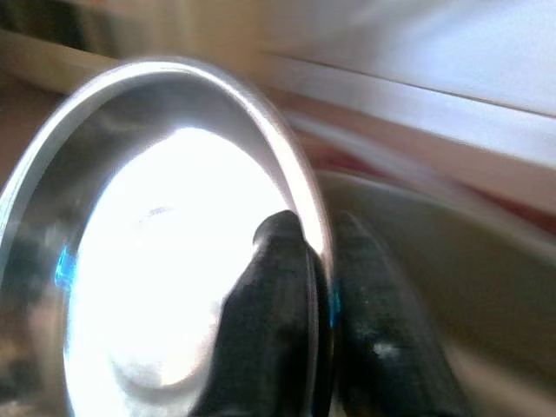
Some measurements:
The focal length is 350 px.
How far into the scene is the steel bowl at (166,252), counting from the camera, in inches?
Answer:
5.6 inches
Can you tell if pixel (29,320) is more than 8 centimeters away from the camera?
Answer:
Yes
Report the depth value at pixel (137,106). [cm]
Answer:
14.4 centimeters
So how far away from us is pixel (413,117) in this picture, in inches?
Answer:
12.8 inches
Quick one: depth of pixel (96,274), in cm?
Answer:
16.0 centimeters
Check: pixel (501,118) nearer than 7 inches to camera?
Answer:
No
